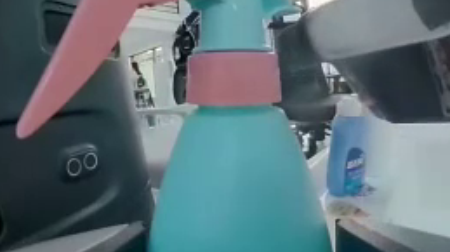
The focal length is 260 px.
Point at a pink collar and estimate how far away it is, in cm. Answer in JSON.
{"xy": [228, 77], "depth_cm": 8.2}
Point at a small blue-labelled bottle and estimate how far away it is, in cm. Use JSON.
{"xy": [353, 159], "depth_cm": 27.4}
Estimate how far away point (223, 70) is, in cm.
8.2
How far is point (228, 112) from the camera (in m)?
0.082
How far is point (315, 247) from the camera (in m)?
0.077
